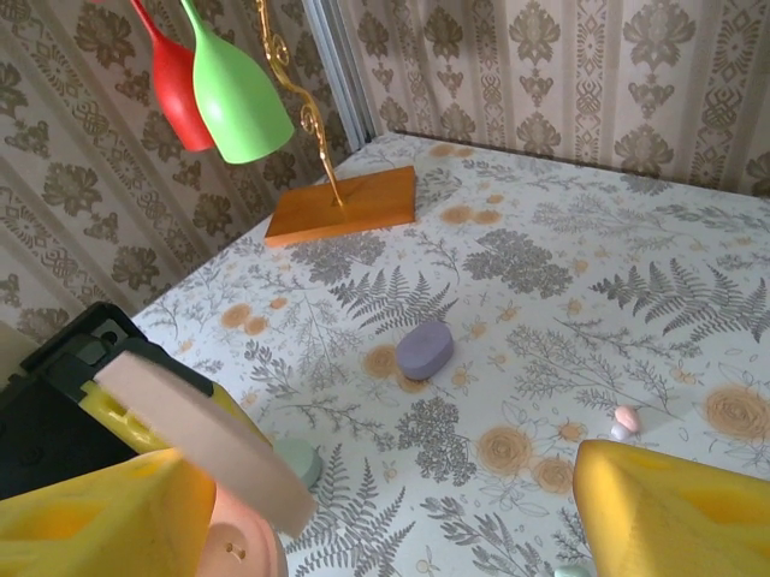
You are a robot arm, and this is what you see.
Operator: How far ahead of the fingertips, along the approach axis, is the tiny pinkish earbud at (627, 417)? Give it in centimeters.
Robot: 20 cm
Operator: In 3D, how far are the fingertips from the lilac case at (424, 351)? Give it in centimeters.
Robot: 34 cm
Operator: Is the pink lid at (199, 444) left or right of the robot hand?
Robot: left
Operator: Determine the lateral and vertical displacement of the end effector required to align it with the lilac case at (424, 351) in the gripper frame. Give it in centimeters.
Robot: right by 3 cm / down by 16 cm
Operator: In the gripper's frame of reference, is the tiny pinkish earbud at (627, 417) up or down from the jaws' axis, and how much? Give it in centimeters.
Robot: down by 16 cm
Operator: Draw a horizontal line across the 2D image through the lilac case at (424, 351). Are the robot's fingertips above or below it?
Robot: below
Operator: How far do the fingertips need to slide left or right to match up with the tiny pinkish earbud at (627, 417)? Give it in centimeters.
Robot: right by 18 cm
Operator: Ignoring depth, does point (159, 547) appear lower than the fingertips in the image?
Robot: yes
